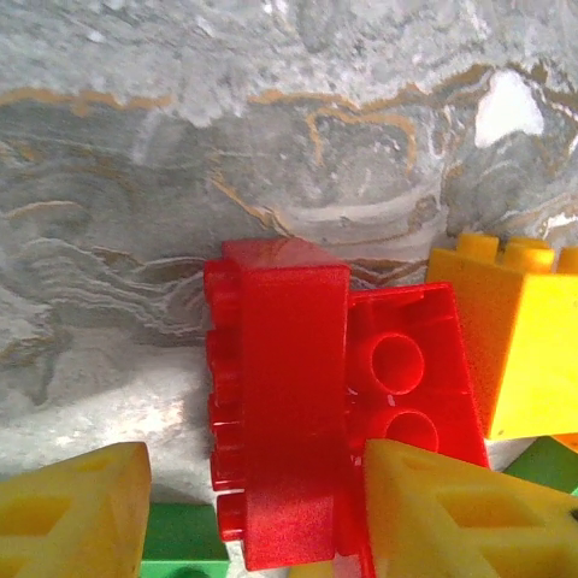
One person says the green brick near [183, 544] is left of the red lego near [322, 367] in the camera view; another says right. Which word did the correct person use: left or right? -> Left.
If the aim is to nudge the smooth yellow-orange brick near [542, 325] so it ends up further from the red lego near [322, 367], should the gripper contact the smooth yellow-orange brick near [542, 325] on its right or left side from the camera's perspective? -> Left.
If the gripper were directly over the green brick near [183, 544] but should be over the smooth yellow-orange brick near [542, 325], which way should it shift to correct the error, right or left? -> Right.
